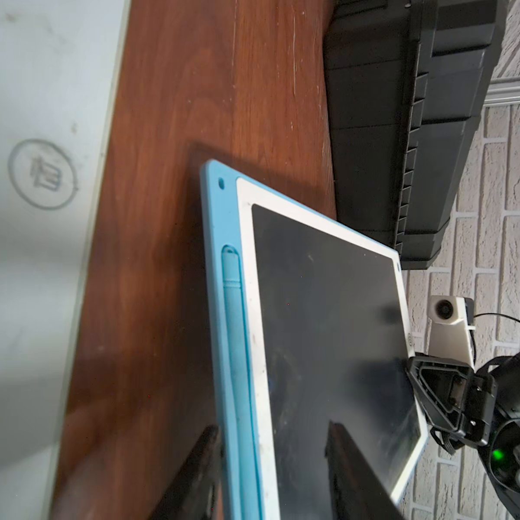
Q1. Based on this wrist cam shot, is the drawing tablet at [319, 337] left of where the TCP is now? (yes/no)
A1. no

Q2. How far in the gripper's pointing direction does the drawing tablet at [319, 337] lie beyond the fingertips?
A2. The gripper's remaining advance to be level with the drawing tablet at [319, 337] is 6.4 cm.

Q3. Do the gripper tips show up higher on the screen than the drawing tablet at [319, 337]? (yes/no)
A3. No.

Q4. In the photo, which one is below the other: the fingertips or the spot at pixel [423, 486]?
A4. The spot at pixel [423, 486] appears below the fingertips in the photo.

